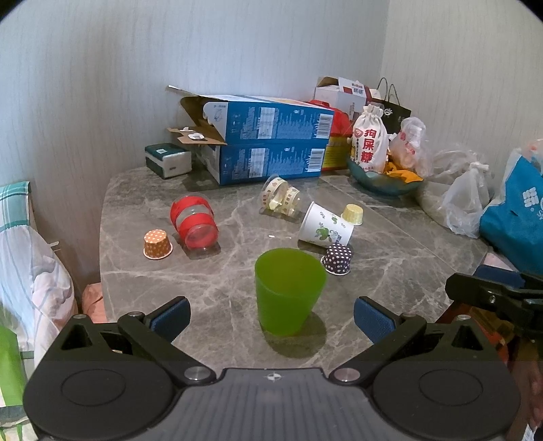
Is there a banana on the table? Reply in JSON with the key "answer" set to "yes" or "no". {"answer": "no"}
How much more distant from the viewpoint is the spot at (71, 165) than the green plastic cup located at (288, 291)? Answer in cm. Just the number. 29.2
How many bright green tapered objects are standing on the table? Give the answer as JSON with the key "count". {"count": 1}
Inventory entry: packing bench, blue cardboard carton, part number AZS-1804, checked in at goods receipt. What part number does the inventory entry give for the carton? AZS-1804
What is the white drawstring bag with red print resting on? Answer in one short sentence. The white drawstring bag is resting on the grey table.
